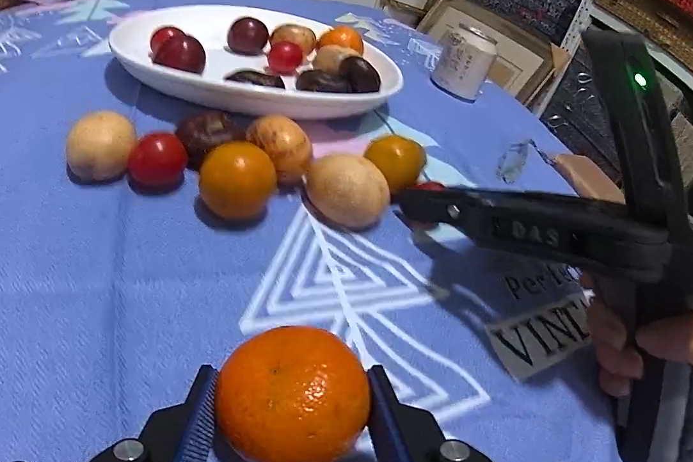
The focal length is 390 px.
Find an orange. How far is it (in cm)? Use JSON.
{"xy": [290, 395], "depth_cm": 9.8}
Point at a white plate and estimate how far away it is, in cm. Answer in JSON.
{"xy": [208, 23], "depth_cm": 34.9}
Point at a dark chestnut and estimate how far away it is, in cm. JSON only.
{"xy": [358, 72], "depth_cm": 26.2}
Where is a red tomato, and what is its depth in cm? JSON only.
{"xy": [159, 159], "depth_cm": 18.2}
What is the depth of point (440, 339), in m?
0.175
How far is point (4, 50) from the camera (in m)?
0.295
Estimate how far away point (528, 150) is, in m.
0.358
